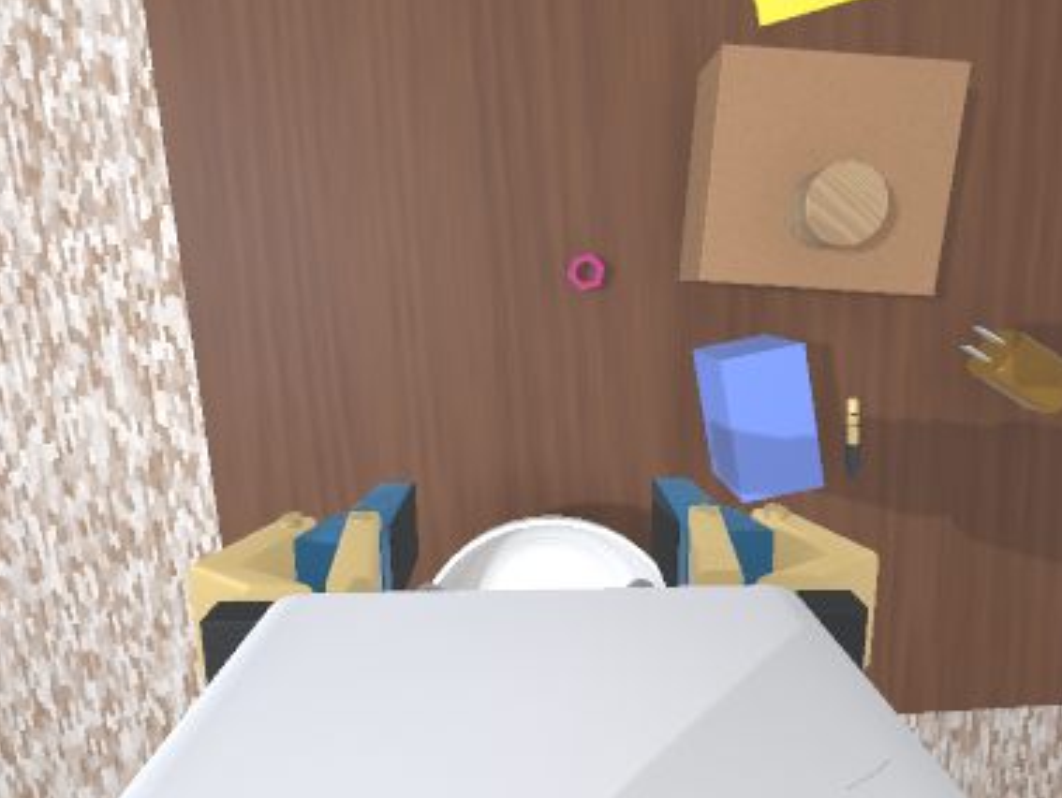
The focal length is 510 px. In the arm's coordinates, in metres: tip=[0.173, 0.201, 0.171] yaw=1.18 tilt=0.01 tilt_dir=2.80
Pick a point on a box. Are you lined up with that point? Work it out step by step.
Box: at (810, 127)
Where the gripper would land: (532, 382)
Gap right in the image ~ 0.147 m
Gap up in the image ~ 0.141 m
Image right, in the arm's axes = (cos(yaw), sin(yaw)) = (cos(1.18), sin(1.18)) = (0.381, 0.925)
Image up, in the arm's axes = (-sin(yaw), cos(yaw)) = (-0.925, 0.381)
Move = gap right * image right + gap up * image up = 0.147 * (0.381, 0.925) + 0.141 * (-0.925, 0.381) = (-0.074, 0.190) m
New position = tip + move = (0.173, 0.201) + (-0.074, 0.190) = (0.099, 0.391) m
Length of the move = sqrt((-0.074)**2 + 0.190**2) = 0.204 m
Lined up (within 0.02 m)? 0.204 >= 0.02, so no
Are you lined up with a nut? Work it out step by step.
Nut: at (597, 268)
Where the gripper would land: (532, 382)
Gap right in the image ~ 0.040 m
Gap up in the image ~ 0.071 m
Image right, in the arm's axes = (cos(yaw), sin(yaw)) = (cos(1.18), sin(1.18)) = (0.381, 0.925)
Image up, in the arm's axes = (-sin(yaw), cos(yaw)) = (-0.925, 0.381)
Move = gap right * image right + gap up * image up = 0.040 * (0.381, 0.925) + 0.071 * (-0.925, 0.381) = (-0.050, 0.064) m
New position = tip + move = (0.173, 0.201) + (-0.050, 0.064) = (0.123, 0.265) m
Length of the move = sqrt((-0.050)**2 + 0.064**2) = 0.081 m
Lined up (within 0.02 m)? 0.081 >= 0.02, so no
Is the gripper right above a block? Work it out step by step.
Block: at (759, 417)
Where the gripper would land: (532, 382)
Gap right in the image ~ 0.124 m
Gap up in the image ~ -0.012 m
Image right, in the arm's axes = (cos(yaw), sin(yaw)) = (cos(1.18), sin(1.18)) = (0.381, 0.925)
Image up, in the arm's axes = (-sin(yaw), cos(yaw)) = (-0.925, 0.381)
Move = gap right * image right + gap up * image up = 0.124 * (0.381, 0.925) + (-0.012) * (-0.925, 0.381) = (0.058, 0.110) m
New position = tip + move = (0.173, 0.201) + (0.058, 0.110) = (0.231, 0.311) m
Length of the move = sqrt(0.058**2 + 0.110**2) = 0.124 m
Lined up (within 0.02 m)? 0.124 >= 0.02, so no
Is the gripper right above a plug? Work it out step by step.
Plug: at (852, 439)
Where the gripper would land: (532, 382)
Gap right in the image ~ 0.202 m
Gap up in the image ~ -0.039 m
Image right, in the arm's axes = (cos(yaw), sin(yaw)) = (cos(1.18), sin(1.18)) = (0.381, 0.925)
Image up, in the arm's axes = (-sin(yaw), cos(yaw)) = (-0.925, 0.381)
Move = gap right * image right + gap up * image up = 0.202 * (0.381, 0.925) + (-0.039) * (-0.925, 0.381) = (0.113, 0.172) m
New position = tip + move = (0.173, 0.201) + (0.113, 0.172) = (0.286, 0.373) m
Length of the move = sqrt(0.113**2 + 0.172**2) = 0.206 m
Lined up (within 0.02 m)? 0.206 >= 0.02, so no
